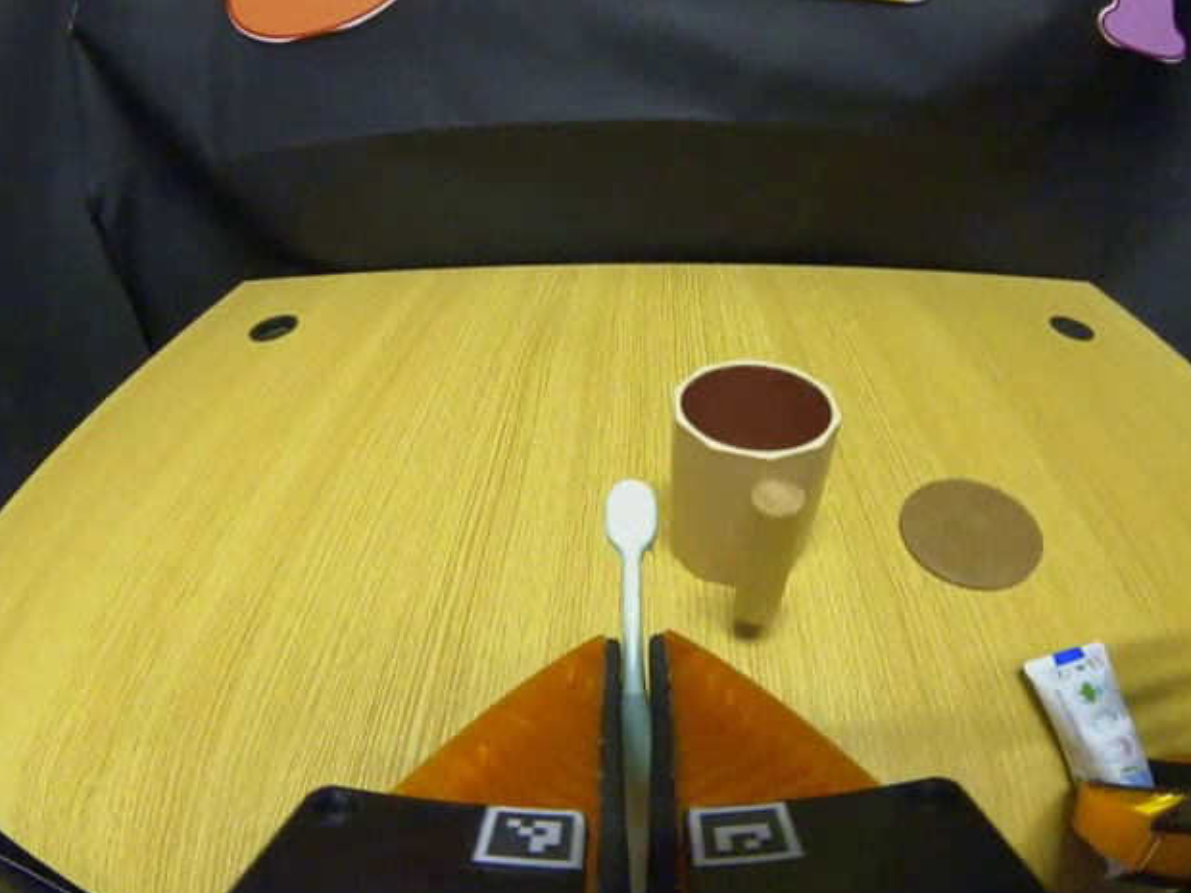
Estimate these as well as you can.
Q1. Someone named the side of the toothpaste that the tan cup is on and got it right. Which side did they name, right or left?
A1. left

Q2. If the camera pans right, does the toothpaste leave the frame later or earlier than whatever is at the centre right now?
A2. later

